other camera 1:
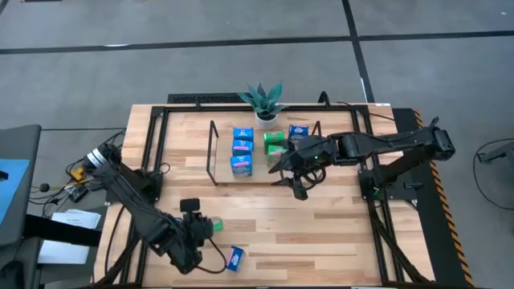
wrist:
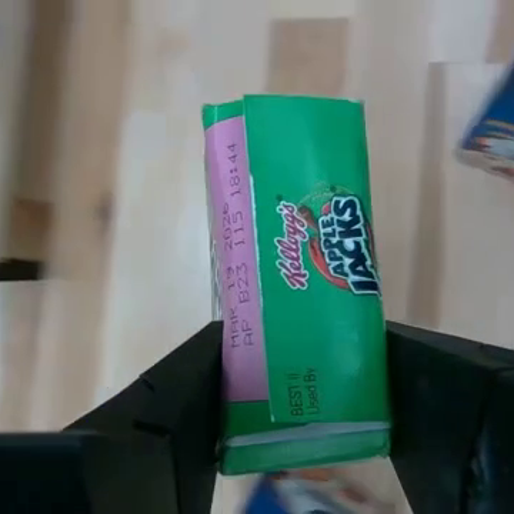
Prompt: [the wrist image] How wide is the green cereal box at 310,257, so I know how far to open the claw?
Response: 3.1 centimetres

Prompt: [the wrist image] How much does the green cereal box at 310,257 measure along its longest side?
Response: 7.2 centimetres

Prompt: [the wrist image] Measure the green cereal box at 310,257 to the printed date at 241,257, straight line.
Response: 1.3 centimetres

